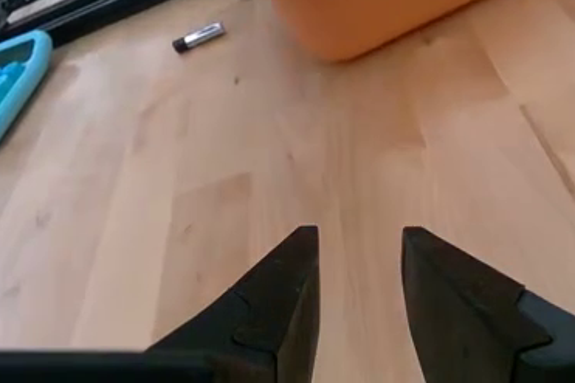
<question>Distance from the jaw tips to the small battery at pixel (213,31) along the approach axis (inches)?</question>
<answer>Roughly 12.2 in.</answer>
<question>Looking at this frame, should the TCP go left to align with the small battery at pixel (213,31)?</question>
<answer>Yes.</answer>
